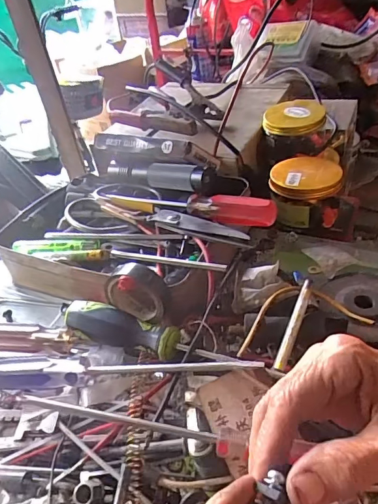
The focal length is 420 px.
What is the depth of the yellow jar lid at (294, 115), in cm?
57.5
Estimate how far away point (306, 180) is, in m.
0.49
